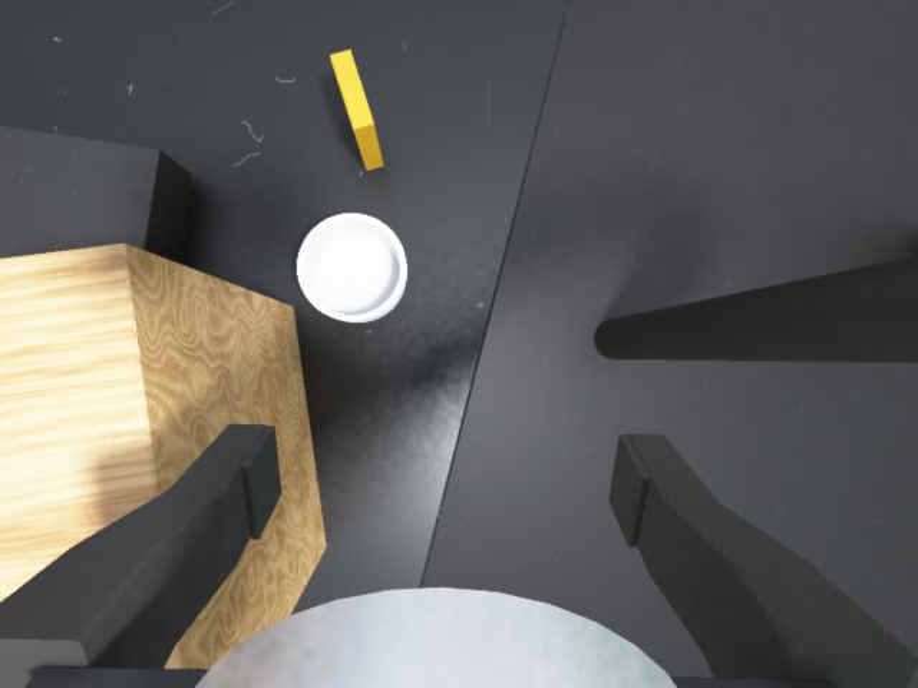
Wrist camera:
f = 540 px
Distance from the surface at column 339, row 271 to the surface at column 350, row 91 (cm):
10.1
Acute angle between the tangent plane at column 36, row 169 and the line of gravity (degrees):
90
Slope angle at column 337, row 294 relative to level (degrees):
0
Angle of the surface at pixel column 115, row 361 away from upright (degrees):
90
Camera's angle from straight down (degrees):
4
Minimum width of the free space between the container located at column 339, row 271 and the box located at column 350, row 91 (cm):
3.8
